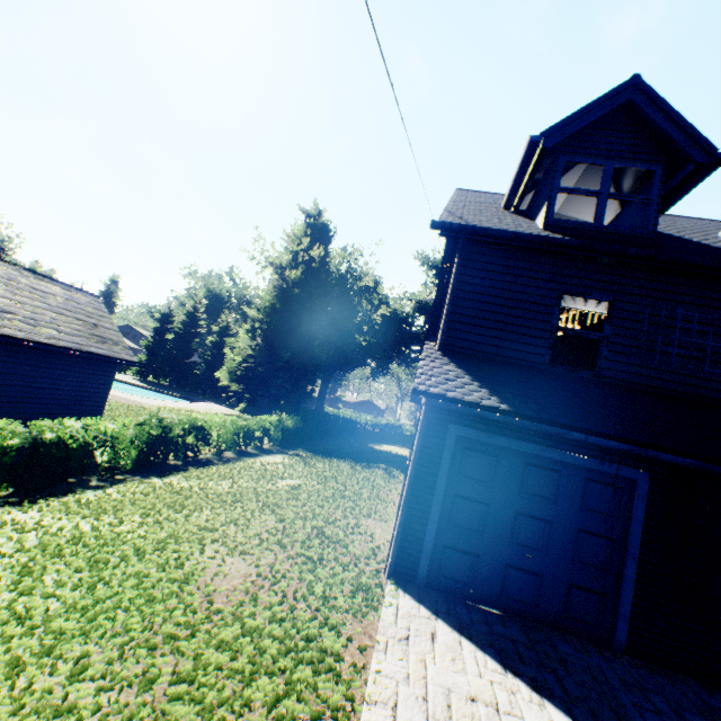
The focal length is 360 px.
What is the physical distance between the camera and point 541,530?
6.49 m

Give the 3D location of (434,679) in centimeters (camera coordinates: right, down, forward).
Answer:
(88, 380, 429)

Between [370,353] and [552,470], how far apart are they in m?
58.0

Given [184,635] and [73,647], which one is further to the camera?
[184,635]

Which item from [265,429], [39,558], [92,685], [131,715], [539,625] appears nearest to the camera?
[131,715]

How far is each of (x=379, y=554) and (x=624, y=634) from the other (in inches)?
170

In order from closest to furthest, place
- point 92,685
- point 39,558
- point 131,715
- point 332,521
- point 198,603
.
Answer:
point 131,715
point 92,685
point 198,603
point 39,558
point 332,521

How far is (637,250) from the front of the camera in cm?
653

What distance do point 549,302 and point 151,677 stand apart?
26.5 feet

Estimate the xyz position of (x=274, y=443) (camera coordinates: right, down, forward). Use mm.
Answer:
(-5487, 5272, 22953)

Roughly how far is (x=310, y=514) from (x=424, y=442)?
3947mm

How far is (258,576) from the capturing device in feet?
19.9

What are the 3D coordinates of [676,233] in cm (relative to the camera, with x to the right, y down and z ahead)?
(760, -305, 867)

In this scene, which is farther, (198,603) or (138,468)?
(138,468)

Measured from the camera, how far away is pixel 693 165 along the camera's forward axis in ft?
22.6

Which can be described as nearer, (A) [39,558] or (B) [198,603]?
(B) [198,603]

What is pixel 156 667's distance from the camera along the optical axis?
3941mm

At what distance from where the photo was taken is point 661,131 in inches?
275

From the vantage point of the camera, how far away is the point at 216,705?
11.2 ft

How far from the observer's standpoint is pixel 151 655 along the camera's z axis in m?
4.02

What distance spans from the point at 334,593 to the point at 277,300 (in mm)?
34249

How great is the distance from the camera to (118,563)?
228 inches

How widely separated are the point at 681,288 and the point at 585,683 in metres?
6.68
